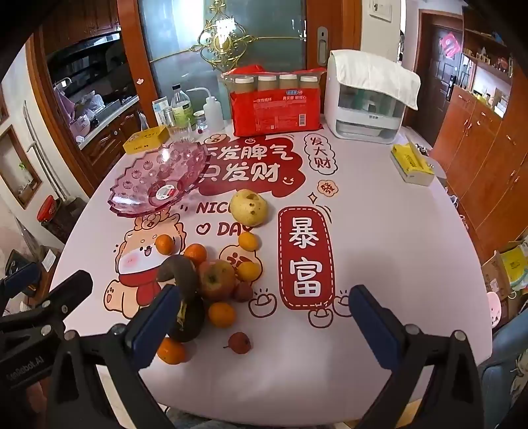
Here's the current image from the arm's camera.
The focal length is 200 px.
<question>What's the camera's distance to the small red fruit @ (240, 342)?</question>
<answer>around 24.3 cm</answer>
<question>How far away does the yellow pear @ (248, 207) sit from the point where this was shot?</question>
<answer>around 34.7 cm</answer>
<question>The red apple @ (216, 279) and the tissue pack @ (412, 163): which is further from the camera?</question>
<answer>the tissue pack</answer>
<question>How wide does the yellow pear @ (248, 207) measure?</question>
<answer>around 7.5 cm</answer>
